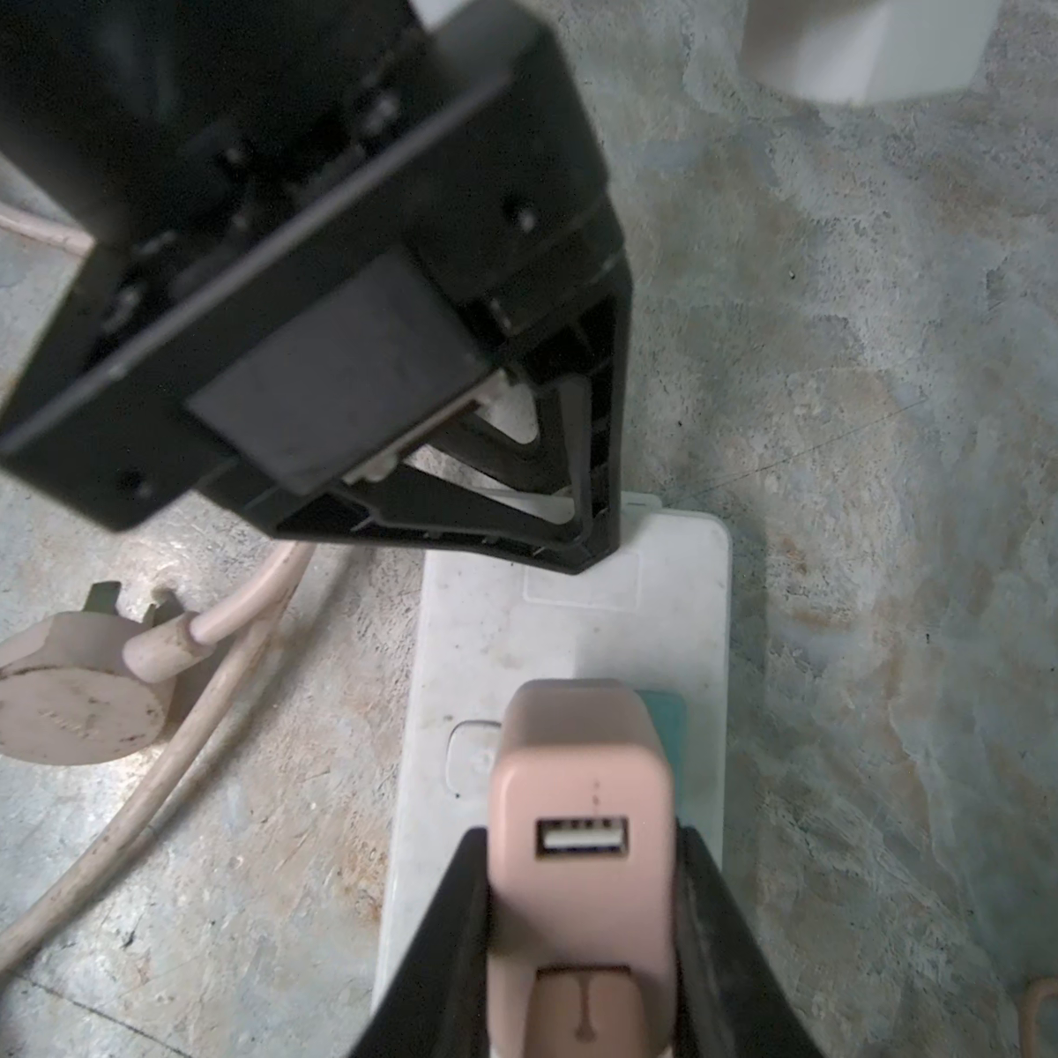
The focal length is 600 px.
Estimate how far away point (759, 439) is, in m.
0.192
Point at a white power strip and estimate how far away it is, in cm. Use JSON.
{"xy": [629, 622], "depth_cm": 14.7}
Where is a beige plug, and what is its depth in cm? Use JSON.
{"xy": [582, 979], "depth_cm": 6.8}
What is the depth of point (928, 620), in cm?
18.7
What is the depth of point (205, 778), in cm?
15.9
